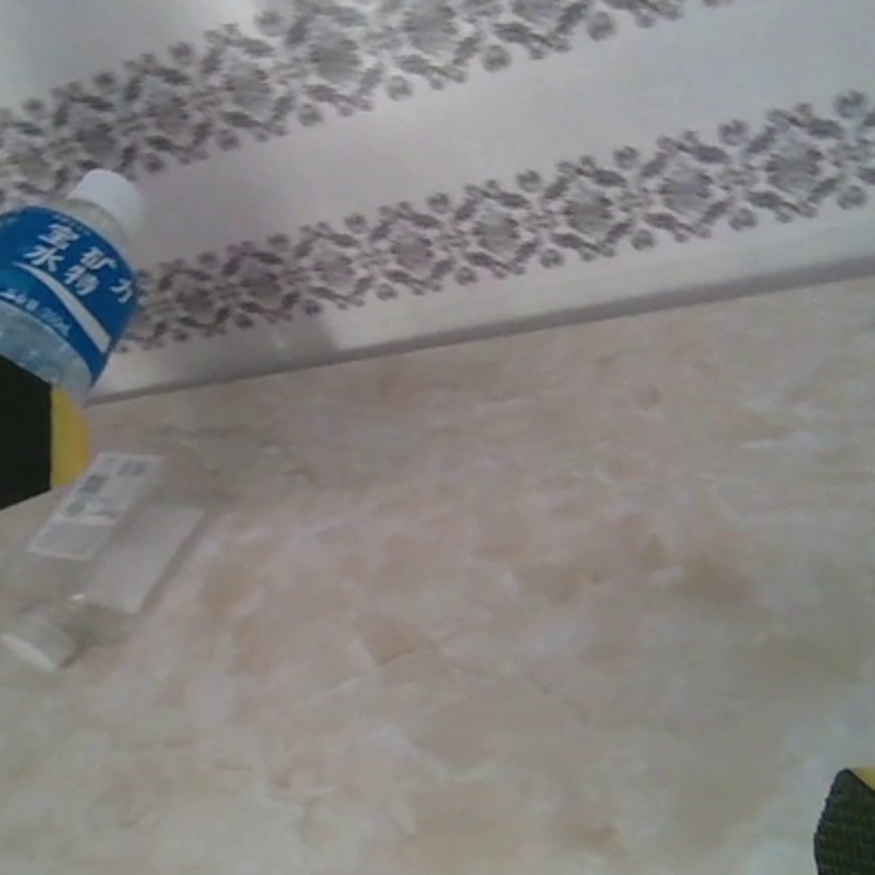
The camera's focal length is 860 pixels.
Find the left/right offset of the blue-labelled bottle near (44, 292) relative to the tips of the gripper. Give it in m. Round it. 0.13 m to the left to line up with the blue-labelled bottle near (44, 292).
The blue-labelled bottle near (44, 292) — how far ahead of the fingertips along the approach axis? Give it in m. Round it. That'd be 0.25 m.
